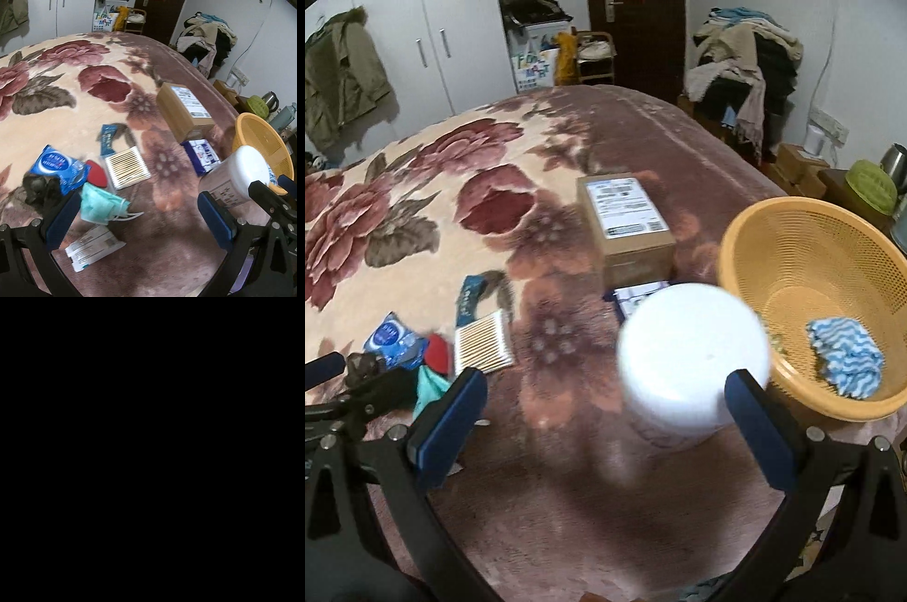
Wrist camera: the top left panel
(1) How far does the camera sit from the teal mask seen at <101, 205>, in mm? A rough figure will do.
Solution: 209 mm
(2) Now determine: the spot at pixel <42, 96> or the spot at pixel <173, 221>, which is farther from the camera?
Solution: The spot at pixel <42, 96>
(3) The spot at pixel <54, 166> nearer to the lens than the spot at pixel <153, 178>? Reply YES or NO.
Solution: YES
